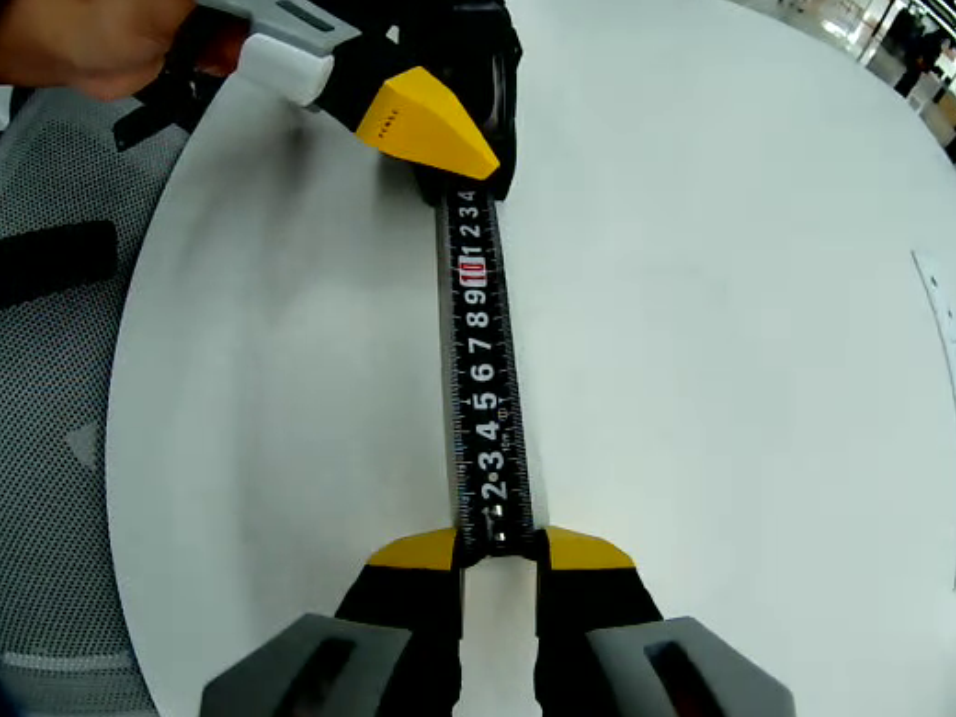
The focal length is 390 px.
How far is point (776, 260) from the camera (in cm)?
17.1
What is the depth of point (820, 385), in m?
0.149
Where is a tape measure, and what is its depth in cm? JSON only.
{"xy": [489, 478], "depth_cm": 11.1}
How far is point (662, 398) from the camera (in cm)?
14.9
